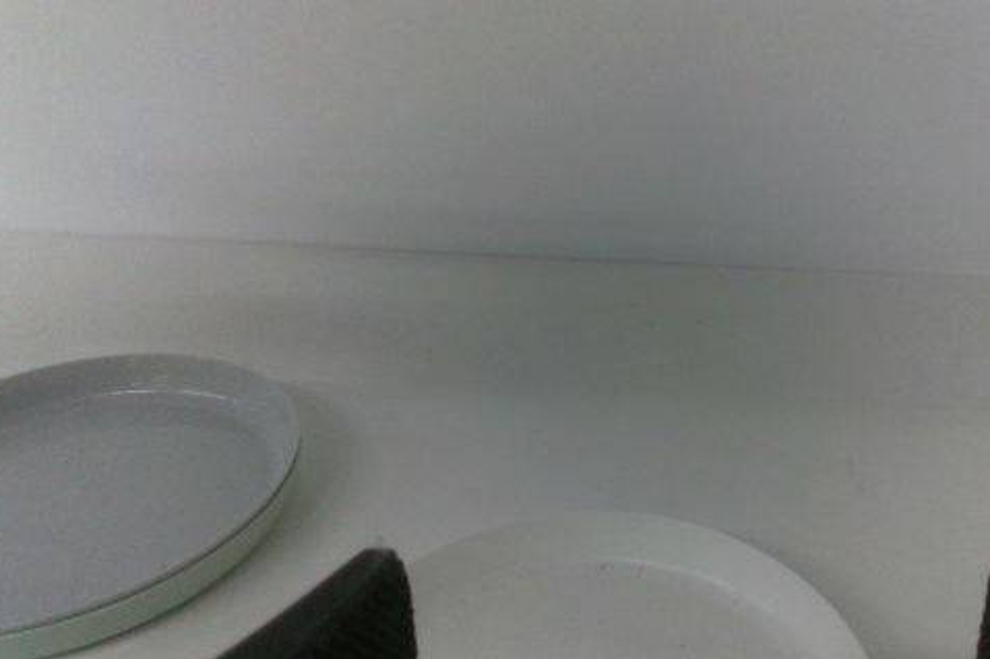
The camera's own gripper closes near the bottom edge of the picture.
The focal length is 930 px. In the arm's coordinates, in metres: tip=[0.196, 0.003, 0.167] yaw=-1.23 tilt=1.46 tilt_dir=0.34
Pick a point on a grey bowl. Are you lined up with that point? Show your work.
Grey bowl: pixel (110, 486)
Going straight down, the gripper lands: below the image
Error right in the image ≈ -0.236 m
Error up in the image ≈ 0.244 m
Image right, in the arm's axes = (cos(yaw), sin(yaw)) = (cos(-1.23), sin(-1.23)) = (0.334, -0.942)
Image up, in the arm's axes = (-sin(yaw), cos(yaw)) = (0.942, 0.334)
Move = error right × image right + error up × image up = -0.236 × (0.334, -0.942) + 0.244 × (0.942, 0.334) = (0.151, 0.304) m
Goal = tip + move = (0.196, 0.003) + (0.151, 0.304) = (0.347, 0.307) m
Distance to move = √(0.151² + 0.304²) = 0.339 m
Lined up (within 0.02 m)? 0.339 ≥ 0.02, so no
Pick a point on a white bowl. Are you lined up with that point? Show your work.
White bowl: pixel (627, 631)
Going straight down, the gripper lands: below the image
Error right in the image ≈ -0.013 m
Error up in the image ≈ 0.168 m
Image right, in the arm's axes = (cos(yaw), sin(yaw)) = (cos(-1.23), sin(-1.23)) = (0.334, -0.942)
Image up, in the arm's axes = (-sin(yaw), cos(yaw)) = (0.942, 0.334)
Move = error right × image right + error up × image up = -0.013 × (0.334, -0.942) + 0.168 × (0.942, 0.334) = (0.154, 0.068) m
Goal = tip + move = (0.196, 0.003) + (0.154, 0.068) = (0.350, 0.071) m
Distance to move = √(0.154² + 0.068²) = 0.168 m
Lined up (within 0.02 m)? 0.168 ≥ 0.02, so no
